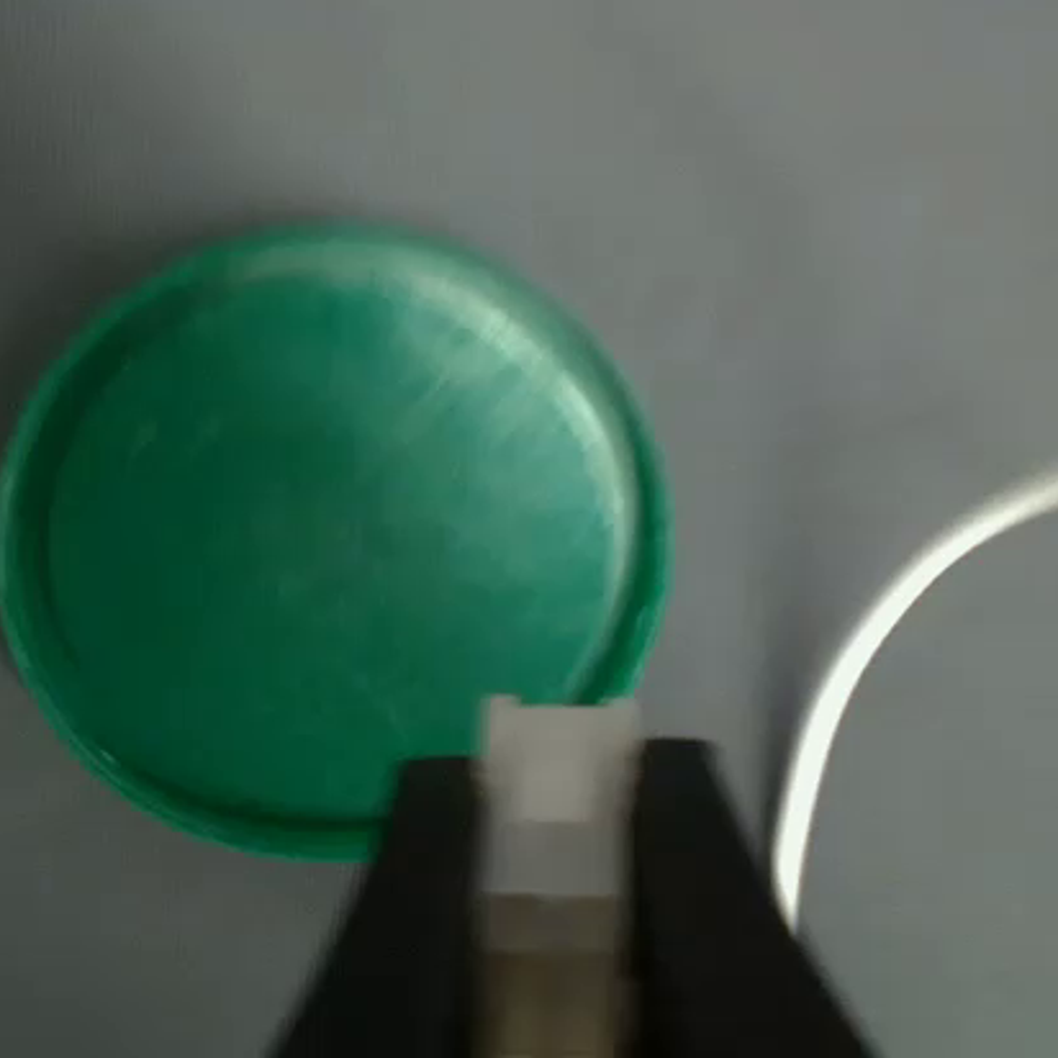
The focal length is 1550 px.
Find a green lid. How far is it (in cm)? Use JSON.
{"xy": [322, 535], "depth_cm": 20.6}
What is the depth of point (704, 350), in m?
0.21
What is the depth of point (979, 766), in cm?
22.7
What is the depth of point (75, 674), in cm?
20.7
